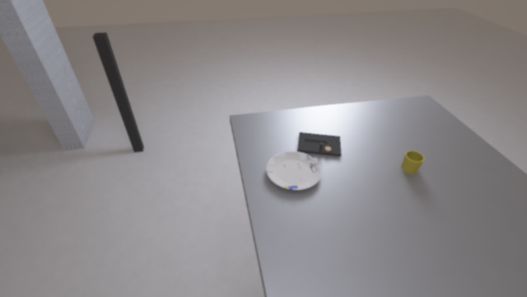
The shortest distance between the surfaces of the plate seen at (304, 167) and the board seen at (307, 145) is 0.014 meters.
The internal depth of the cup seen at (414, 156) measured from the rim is 0.045 meters.
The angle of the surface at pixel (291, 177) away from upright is 90 deg.
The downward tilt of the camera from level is 40 deg.
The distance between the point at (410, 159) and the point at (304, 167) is 0.302 meters.
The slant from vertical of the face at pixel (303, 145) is 89 deg.
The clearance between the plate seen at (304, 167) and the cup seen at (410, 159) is 0.246 meters.
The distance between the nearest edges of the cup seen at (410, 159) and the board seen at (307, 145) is 0.177 meters.
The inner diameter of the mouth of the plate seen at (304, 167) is 0.152 meters.
